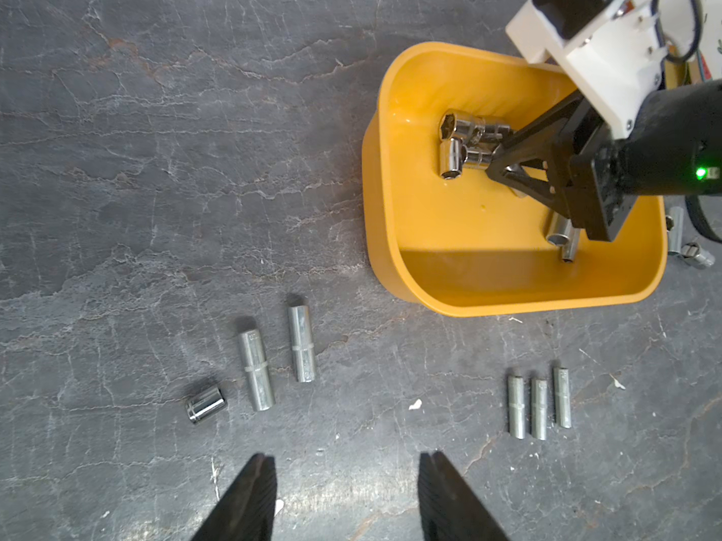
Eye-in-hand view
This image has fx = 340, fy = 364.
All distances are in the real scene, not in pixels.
- How far does pixel 17,65 sit from pixel 56,426?
- 7.9 inches
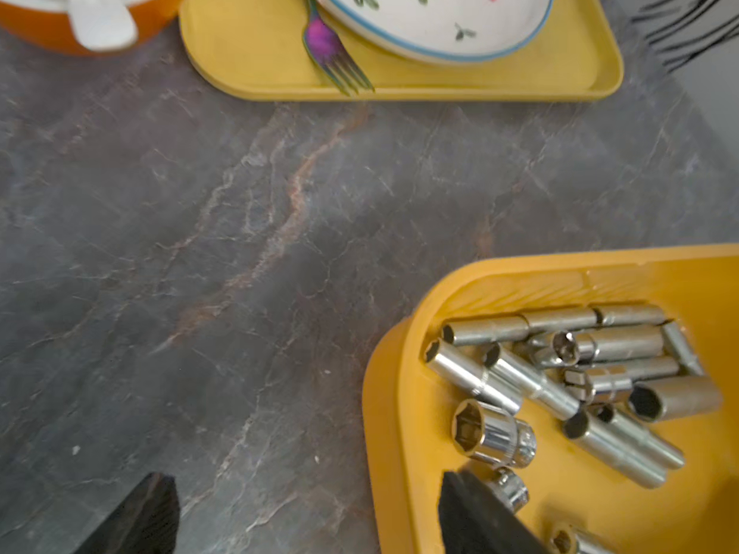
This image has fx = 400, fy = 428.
- How far does pixel 723,171 sit from pixel 119,517?
- 17.4 inches
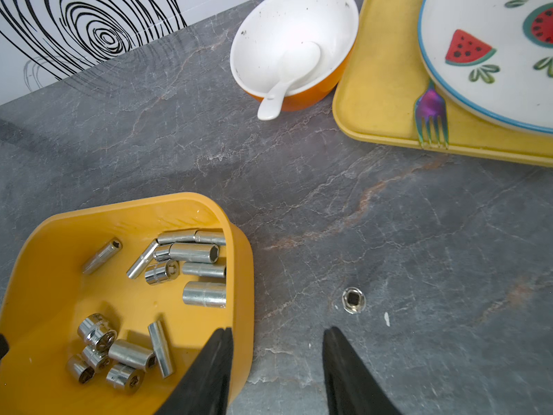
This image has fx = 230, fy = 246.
- How far does pixel 138,201 sit from pixel 13,370?
- 7.5 inches
